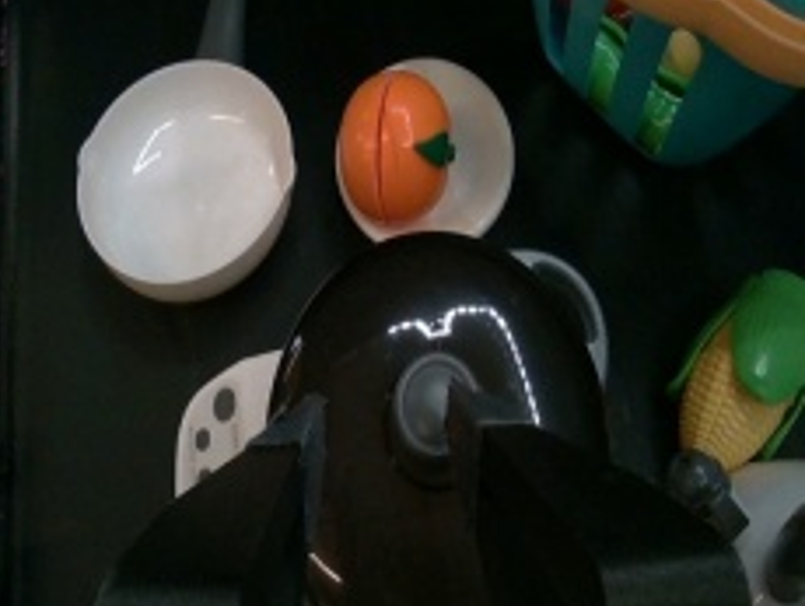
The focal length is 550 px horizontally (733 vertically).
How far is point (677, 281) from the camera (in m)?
0.293
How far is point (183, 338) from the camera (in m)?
0.309
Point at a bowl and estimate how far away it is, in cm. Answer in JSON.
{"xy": [187, 176], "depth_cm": 33.0}
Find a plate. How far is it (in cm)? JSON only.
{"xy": [481, 169], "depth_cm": 31.5}
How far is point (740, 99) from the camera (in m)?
0.248
